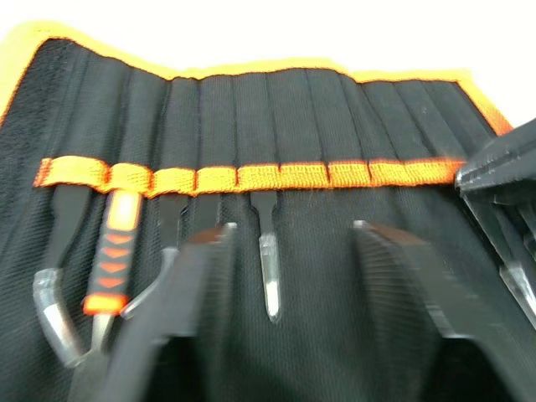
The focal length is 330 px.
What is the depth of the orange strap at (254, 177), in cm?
11.8
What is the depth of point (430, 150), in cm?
13.8
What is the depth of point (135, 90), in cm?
14.2
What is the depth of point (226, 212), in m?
0.113
